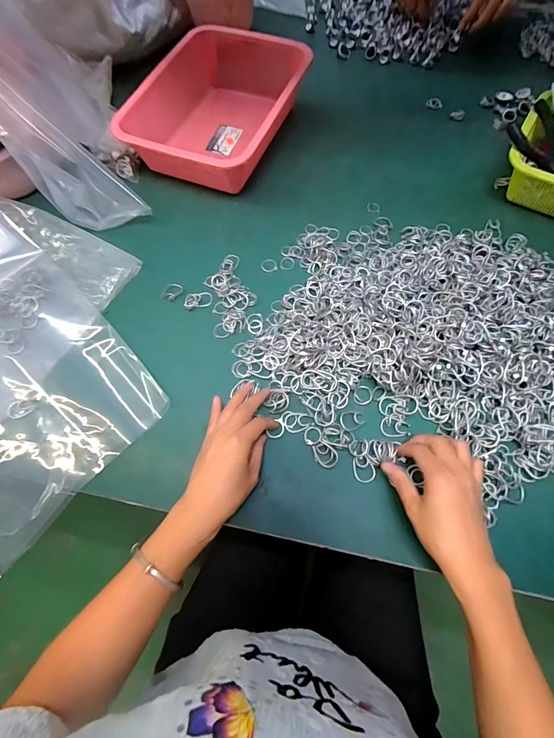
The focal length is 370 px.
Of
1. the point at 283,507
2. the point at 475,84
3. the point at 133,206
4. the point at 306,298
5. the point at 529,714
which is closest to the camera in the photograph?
the point at 529,714

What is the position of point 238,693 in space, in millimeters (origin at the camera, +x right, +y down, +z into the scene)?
(-23, 196, 221)

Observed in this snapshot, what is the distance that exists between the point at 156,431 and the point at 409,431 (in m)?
0.291

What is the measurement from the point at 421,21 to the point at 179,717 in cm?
106.0

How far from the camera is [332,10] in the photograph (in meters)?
0.751

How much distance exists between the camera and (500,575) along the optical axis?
0.299 m

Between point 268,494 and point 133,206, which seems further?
point 133,206

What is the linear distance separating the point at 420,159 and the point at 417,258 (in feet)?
0.730

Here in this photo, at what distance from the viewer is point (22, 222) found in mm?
548

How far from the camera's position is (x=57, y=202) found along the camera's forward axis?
0.504 metres

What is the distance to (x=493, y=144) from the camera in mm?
604

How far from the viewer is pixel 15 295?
0.500m

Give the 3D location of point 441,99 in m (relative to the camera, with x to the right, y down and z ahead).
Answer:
(0.292, -0.478, 0.651)

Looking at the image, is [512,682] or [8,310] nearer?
[512,682]

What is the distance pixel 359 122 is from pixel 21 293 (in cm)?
61.4

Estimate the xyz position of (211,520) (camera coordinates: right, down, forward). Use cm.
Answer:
(-6.0, 13.9, 33.7)

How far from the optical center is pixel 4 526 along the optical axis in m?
0.425

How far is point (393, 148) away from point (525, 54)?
14.62 inches

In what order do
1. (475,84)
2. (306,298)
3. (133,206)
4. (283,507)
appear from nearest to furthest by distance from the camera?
(283,507) → (306,298) → (133,206) → (475,84)

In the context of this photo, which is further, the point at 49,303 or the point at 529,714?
the point at 49,303

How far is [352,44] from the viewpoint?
0.717m

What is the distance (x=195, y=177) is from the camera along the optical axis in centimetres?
55.7

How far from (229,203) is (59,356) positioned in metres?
0.339
